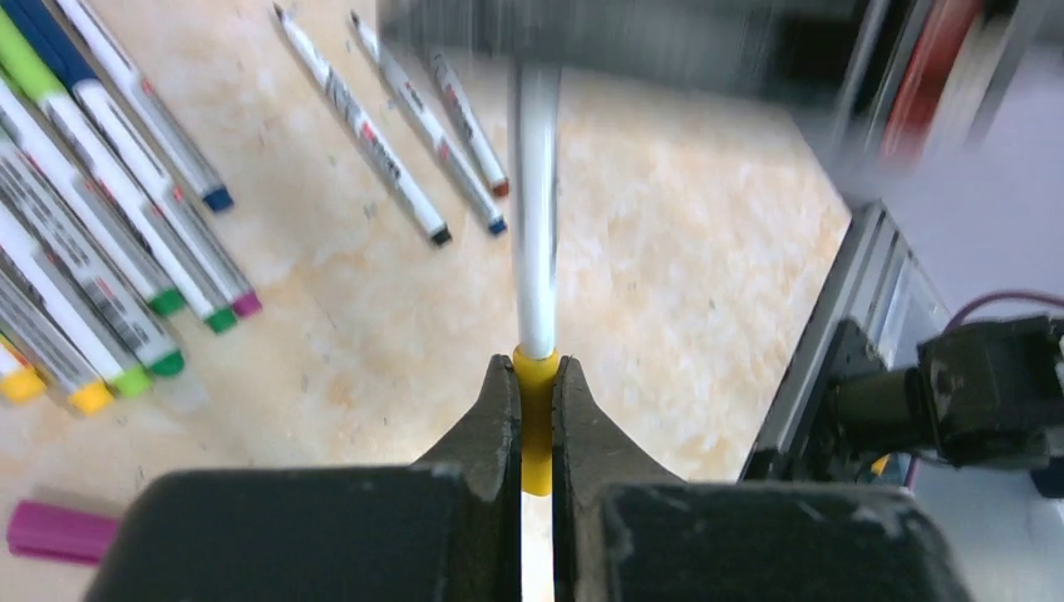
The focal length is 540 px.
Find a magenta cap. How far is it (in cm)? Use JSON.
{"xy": [53, 533], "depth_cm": 15.7}
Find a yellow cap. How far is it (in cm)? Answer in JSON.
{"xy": [90, 400], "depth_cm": 17.1}
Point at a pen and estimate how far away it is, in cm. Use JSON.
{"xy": [393, 169], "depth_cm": 25.9}
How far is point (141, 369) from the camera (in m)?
0.182
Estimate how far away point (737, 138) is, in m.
0.480
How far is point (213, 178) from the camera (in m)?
0.211
